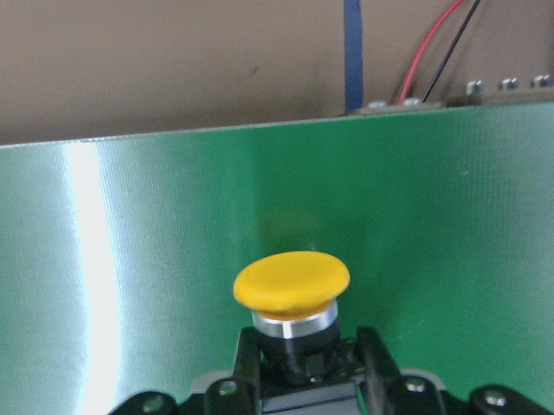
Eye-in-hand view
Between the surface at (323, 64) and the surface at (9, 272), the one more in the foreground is the surface at (9, 272).
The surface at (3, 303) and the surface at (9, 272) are 0.014 metres apart.
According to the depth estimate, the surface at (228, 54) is 0.222 metres from the camera.
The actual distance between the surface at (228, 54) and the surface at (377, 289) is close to 0.147 metres.
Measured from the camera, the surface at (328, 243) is 0.172 metres away.
